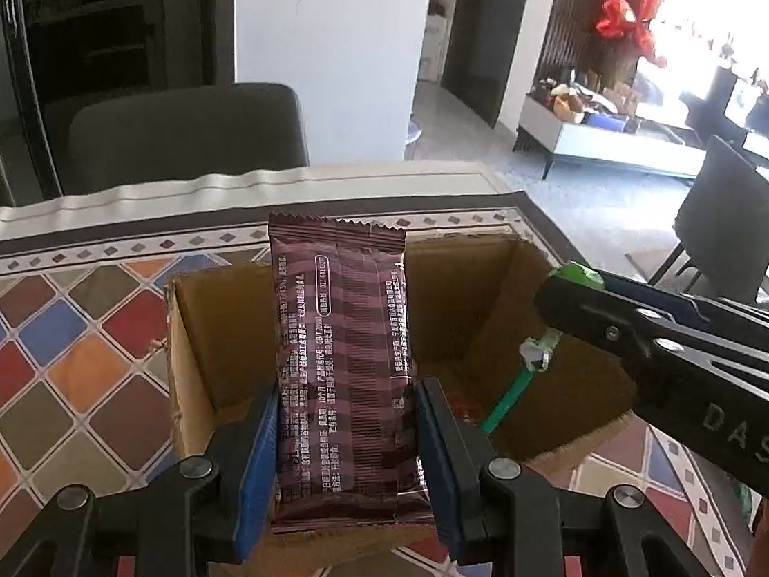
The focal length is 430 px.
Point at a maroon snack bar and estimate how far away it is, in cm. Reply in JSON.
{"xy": [347, 452], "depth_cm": 10.7}
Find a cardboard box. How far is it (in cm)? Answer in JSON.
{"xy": [470, 287], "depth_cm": 29.4}
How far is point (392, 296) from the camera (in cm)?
13.1
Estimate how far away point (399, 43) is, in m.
1.200
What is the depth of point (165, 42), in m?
1.200
